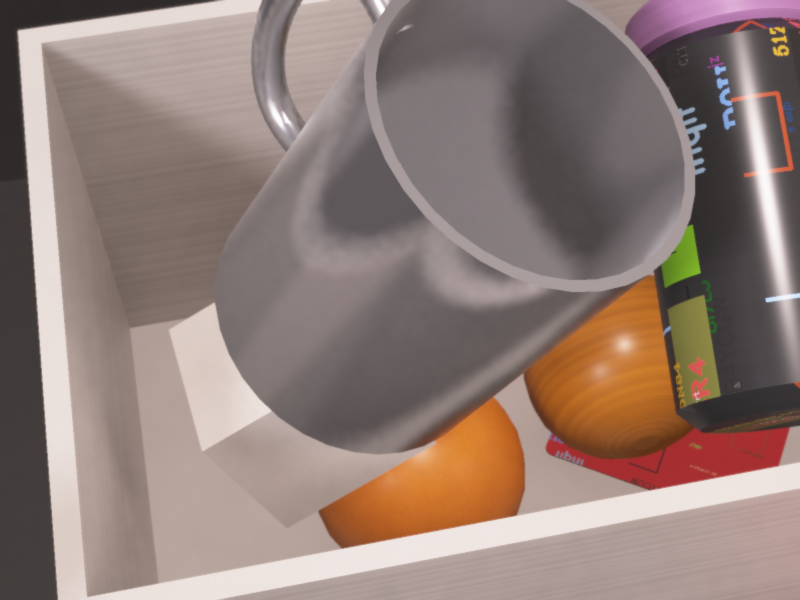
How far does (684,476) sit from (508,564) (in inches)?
7.87

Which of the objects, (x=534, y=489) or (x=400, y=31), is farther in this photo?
(x=534, y=489)

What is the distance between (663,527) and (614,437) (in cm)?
14.6

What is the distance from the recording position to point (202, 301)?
22.65 inches

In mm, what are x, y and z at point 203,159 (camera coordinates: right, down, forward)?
(-70, -50, 503)

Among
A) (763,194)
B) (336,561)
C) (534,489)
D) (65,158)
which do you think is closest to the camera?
(336,561)

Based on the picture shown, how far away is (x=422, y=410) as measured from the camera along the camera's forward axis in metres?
0.38

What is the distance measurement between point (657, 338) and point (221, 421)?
160mm

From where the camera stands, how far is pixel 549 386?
506 mm

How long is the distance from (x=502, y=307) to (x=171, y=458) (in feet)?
0.84

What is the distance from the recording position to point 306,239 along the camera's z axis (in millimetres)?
349

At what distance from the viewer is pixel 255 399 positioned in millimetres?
427

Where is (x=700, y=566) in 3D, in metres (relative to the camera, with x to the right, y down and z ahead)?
(0.083, 0.073, 0.388)

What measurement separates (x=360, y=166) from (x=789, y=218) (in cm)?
12.7

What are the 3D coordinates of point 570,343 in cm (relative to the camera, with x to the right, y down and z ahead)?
(6.0, 1.5, 50.0)

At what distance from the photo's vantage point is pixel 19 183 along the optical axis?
2.056 feet

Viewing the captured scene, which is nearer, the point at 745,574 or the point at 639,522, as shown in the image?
the point at 639,522

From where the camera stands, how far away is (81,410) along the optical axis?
0.39 metres

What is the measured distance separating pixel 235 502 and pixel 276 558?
28 millimetres

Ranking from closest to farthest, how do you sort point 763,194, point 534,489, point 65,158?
point 763,194
point 65,158
point 534,489

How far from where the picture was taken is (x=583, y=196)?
15.40 inches

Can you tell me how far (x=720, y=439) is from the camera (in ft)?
1.80
